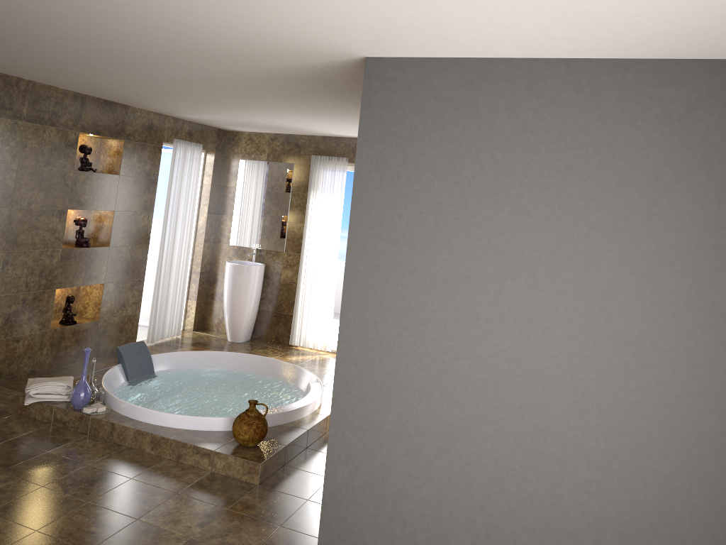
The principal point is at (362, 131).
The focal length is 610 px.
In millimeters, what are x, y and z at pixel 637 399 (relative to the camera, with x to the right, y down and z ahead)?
(1130, 1106, 2526)

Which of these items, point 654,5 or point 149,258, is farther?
point 149,258

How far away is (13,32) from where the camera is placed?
3405mm

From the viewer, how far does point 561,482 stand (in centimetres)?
258

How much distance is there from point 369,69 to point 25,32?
1931 mm

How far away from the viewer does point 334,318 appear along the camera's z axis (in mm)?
9280

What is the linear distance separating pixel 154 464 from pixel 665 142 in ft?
11.6

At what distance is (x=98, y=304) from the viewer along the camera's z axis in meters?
6.04

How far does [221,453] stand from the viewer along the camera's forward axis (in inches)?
151

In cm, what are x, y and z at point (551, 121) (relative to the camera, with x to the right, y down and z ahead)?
(86, -4, 280)

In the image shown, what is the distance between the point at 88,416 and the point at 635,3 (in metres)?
4.26

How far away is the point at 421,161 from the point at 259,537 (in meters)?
2.11

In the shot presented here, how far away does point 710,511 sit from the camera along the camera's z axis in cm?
239

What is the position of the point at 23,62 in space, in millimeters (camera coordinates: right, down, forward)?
(-2393, -489, 4323)

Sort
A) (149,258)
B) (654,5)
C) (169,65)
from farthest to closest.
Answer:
(149,258)
(169,65)
(654,5)

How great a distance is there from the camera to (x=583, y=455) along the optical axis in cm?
257

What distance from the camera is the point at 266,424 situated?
4.00 metres

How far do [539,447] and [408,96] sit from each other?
5.50 feet

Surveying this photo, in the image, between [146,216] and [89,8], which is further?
[146,216]

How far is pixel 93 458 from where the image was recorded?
385cm

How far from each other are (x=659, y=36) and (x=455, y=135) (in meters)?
0.99

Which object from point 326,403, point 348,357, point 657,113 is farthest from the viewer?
point 326,403
